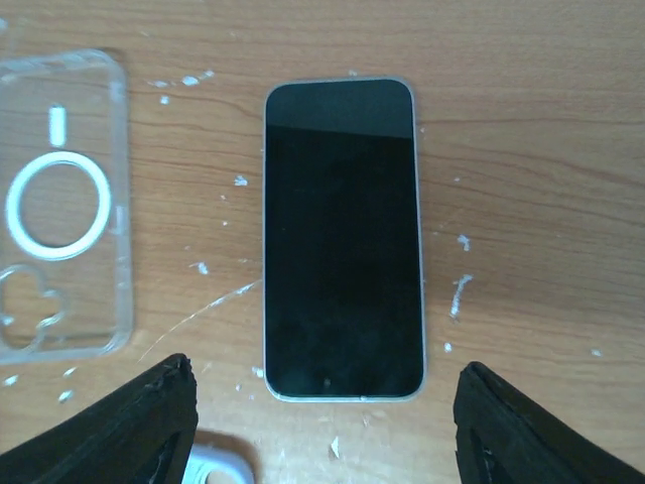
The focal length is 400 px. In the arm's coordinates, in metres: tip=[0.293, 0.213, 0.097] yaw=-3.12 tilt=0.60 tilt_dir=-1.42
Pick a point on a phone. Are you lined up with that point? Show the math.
Phone: at (346, 327)
Going straight down, the gripper lands at: (344, 334)
Error right in the image ~ 0.001 m
Error up in the image ~ 0.003 m
Image right, in the arm's axes = (cos(yaw), sin(yaw)) = (cos(-3.12), sin(-3.12)) = (-1.000, -0.022)
Image up, in the arm's axes = (-sin(yaw), cos(yaw)) = (0.022, -1.000)
Move = error right * image right + error up * image up = 0.001 * (-1.000, -0.022) + 0.003 * (0.022, -1.000) = (-0.001, -0.003) m
New position = tip + move = (0.293, 0.213) + (-0.001, -0.003) = (0.292, 0.210) m
Length of the move = sqrt((-0.001)**2 + (-0.003)**2) = 0.003 m
Lined up (within 0.02 m)? 0.003 < 0.02, so yes
